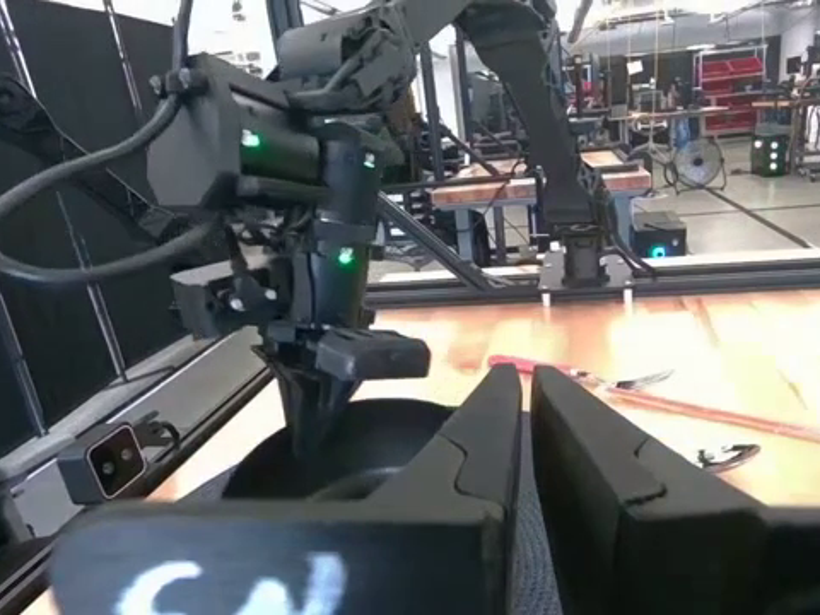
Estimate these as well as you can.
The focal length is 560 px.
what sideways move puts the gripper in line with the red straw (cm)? right by 25.0
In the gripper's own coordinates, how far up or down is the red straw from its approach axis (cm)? down by 19.8
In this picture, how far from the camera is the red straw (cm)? 45.1
